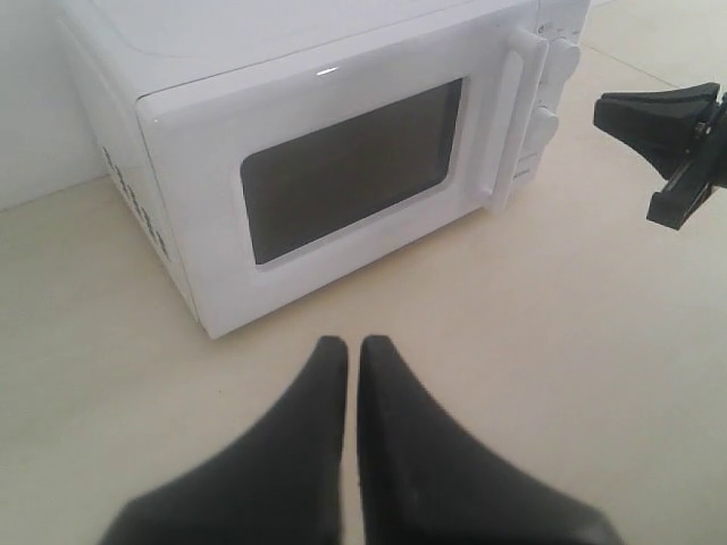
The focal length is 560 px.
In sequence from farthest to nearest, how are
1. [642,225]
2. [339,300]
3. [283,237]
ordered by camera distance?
[642,225] > [339,300] > [283,237]

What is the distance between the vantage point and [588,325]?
0.529m

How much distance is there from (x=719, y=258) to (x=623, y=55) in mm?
461

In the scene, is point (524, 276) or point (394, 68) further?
point (524, 276)

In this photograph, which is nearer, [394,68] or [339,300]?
[394,68]

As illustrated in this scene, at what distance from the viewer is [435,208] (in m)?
0.561

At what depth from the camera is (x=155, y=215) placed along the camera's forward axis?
461 millimetres

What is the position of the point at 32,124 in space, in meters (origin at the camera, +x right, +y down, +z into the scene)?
(-0.340, -0.127, 0.584)

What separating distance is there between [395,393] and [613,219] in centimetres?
61.5

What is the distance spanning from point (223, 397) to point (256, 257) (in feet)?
0.395

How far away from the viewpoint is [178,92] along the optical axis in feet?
1.158

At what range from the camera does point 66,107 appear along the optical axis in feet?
1.943

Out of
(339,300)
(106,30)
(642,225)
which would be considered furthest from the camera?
(642,225)

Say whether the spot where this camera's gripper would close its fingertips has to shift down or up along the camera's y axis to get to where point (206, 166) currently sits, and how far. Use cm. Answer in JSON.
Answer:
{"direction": "up", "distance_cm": 8.7}

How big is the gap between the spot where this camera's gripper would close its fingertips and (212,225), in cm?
32.1

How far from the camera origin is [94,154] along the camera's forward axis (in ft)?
2.116

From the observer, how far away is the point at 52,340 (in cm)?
51.0

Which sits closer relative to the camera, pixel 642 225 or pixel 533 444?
pixel 533 444

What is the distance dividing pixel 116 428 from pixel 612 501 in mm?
383

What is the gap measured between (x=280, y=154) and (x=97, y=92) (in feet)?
0.566

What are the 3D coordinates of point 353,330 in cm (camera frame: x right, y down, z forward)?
(-0.7, 7.7, 51.6)

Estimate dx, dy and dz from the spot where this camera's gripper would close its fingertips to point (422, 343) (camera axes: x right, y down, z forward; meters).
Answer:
(0.054, 0.056, 0.389)

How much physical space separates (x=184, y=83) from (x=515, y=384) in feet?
1.156

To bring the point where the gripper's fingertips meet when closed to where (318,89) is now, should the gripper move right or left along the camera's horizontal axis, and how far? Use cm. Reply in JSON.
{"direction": "left", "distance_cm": 3.1}

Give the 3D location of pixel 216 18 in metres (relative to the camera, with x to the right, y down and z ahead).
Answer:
(-0.107, -0.169, 0.416)

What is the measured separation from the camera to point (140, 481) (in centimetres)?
42.0

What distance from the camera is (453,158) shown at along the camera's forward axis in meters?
0.529
